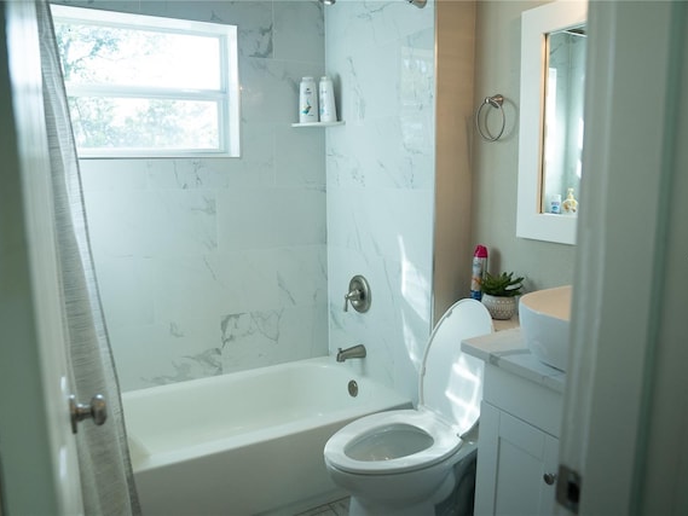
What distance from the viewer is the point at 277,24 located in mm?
2857

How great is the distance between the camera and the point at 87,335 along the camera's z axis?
1.53 meters

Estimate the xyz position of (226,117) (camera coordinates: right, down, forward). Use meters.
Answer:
(-0.60, -0.72, 2.94)

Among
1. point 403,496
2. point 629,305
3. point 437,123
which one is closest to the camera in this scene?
point 629,305

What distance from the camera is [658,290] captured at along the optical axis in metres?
0.66

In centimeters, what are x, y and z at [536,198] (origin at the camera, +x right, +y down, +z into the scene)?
(69, -21, 207)

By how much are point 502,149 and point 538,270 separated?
488mm

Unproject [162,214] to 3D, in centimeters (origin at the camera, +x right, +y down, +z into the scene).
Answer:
(-86, -21, 273)

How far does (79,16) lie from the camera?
8.27ft

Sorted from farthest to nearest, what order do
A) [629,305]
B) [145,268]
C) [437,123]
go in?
[145,268]
[437,123]
[629,305]

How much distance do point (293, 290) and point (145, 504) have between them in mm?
1322

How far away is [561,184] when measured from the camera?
2.01m

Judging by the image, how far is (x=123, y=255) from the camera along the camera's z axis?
2681mm

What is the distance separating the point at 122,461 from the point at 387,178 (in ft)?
5.10

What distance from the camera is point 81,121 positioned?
2656mm

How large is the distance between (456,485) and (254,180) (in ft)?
5.62

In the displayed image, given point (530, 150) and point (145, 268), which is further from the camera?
point (145, 268)

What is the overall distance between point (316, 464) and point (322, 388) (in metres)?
0.71

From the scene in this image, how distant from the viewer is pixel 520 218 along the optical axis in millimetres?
2146

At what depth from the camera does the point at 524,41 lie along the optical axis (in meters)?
2.05

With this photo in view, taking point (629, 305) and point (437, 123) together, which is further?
point (437, 123)

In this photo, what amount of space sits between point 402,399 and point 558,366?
49.9 inches

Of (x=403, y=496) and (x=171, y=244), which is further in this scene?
(x=171, y=244)
